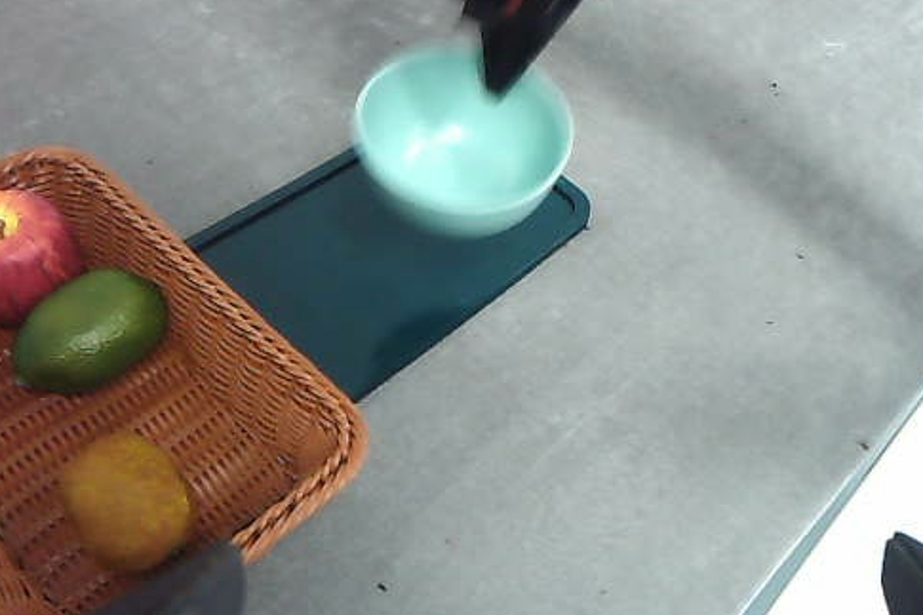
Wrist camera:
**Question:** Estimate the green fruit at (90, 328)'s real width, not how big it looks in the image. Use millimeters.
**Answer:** Just about 55mm.

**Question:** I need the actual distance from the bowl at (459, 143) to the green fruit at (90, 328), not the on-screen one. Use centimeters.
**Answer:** That's roughly 26.0cm.

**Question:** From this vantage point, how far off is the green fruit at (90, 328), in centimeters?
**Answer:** About 46.1cm from the camera.

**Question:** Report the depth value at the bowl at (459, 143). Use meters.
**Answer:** Its depth is about 0.596m.

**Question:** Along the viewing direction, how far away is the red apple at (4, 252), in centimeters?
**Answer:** The red apple at (4, 252) sits about 45.7cm away.

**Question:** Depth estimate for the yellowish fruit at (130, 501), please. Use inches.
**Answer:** 16.4in, roughly.

